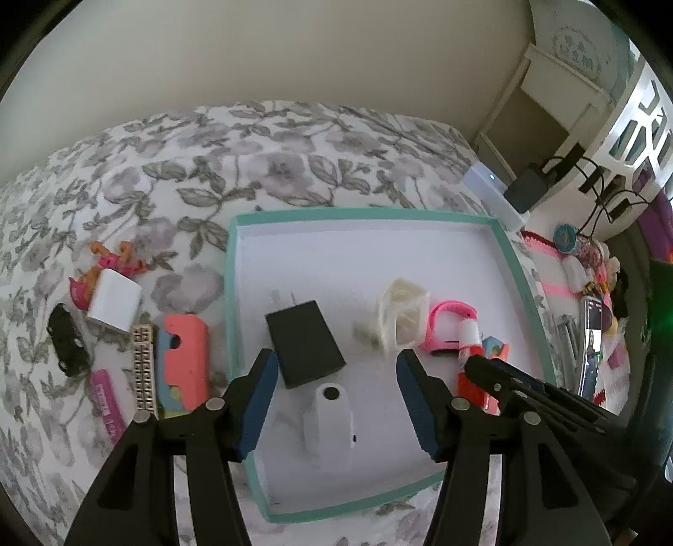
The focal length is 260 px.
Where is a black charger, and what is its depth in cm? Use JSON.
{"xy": [305, 342], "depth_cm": 16.0}
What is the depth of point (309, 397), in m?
0.171
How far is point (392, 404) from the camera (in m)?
0.179
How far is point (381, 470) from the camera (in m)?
0.155
